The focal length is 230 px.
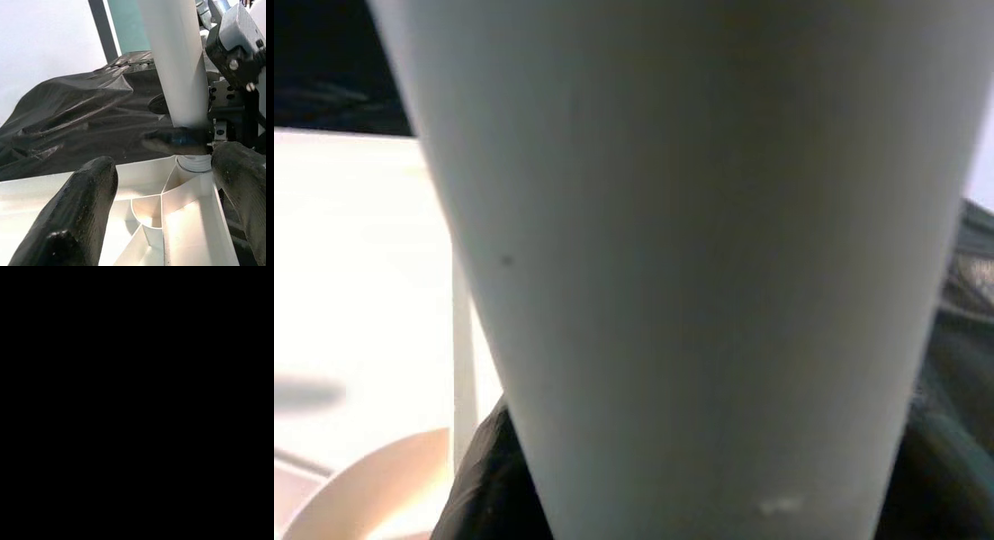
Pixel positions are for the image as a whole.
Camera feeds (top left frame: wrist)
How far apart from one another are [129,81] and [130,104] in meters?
0.094

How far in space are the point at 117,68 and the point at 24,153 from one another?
34.4cm

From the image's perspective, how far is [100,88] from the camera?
500 mm

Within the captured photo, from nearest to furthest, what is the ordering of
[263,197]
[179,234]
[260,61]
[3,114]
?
[263,197] → [260,61] → [179,234] → [3,114]

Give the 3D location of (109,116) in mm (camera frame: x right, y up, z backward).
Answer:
(-43, 30, -428)

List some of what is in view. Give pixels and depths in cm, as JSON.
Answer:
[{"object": "corner socket", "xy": [193, 163], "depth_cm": 24.0}]

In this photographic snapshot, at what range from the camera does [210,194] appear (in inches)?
9.08

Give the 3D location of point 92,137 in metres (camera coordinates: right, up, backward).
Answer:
(-0.068, -0.009, -0.390)

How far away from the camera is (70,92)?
508 millimetres

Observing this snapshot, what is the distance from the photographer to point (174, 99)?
8.21 inches

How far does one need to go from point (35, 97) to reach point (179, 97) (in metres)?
0.442

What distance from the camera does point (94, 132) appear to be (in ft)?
1.316

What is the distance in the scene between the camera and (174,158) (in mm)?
260

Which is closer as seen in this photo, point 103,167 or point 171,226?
point 103,167

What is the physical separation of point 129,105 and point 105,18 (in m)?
0.490

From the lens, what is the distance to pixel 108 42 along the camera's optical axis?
0.807m

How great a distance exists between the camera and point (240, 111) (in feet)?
0.598

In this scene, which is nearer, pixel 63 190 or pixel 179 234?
pixel 63 190
